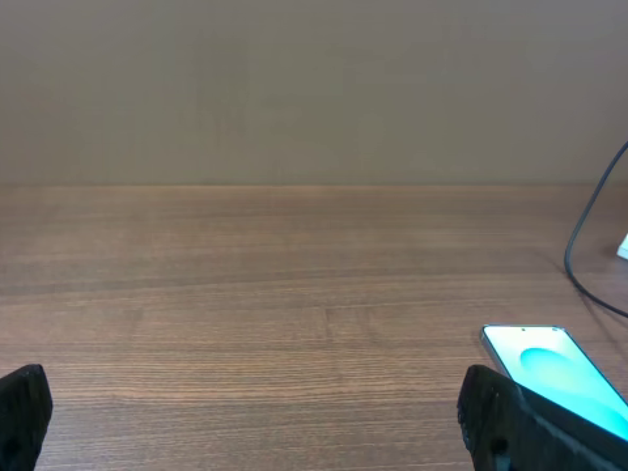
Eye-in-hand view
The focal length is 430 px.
| end effector approach offset of the phone | 18.6 centimeters |
